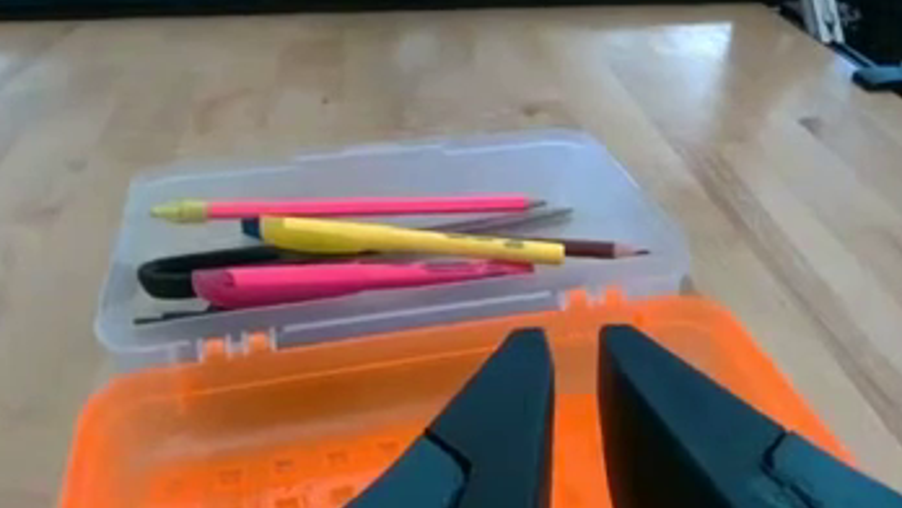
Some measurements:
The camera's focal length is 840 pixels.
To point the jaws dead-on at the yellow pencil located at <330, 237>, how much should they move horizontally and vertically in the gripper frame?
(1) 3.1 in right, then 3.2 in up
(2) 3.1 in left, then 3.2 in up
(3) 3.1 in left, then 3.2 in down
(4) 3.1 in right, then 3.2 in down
3
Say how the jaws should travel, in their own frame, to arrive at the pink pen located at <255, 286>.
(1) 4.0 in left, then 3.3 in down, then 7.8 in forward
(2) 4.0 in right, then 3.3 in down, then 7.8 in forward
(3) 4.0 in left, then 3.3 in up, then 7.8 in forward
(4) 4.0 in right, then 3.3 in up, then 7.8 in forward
1
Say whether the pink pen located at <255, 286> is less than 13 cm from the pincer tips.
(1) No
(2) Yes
1
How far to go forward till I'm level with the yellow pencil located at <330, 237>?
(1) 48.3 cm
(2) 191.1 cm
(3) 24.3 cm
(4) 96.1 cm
3
